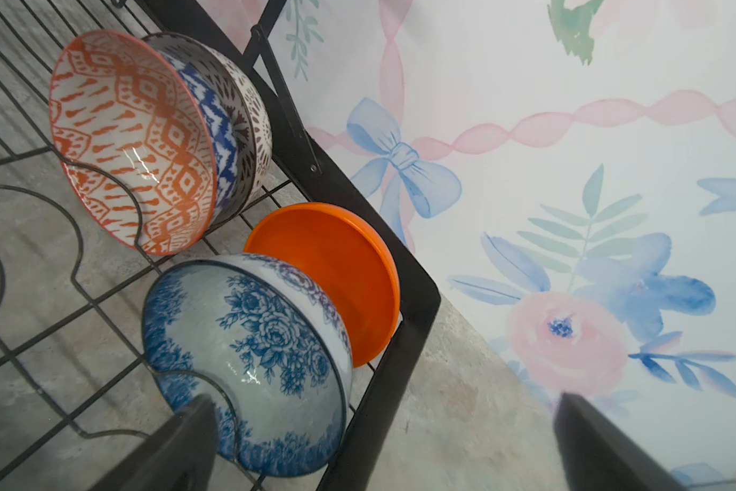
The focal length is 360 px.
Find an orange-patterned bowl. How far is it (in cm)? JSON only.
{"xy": [130, 139], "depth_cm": 24.3}
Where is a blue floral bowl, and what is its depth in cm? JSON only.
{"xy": [258, 349], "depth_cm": 21.8}
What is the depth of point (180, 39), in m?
0.209
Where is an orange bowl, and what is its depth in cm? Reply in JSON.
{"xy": [340, 277], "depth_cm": 25.1}
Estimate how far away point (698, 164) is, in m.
0.297
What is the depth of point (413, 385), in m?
0.334
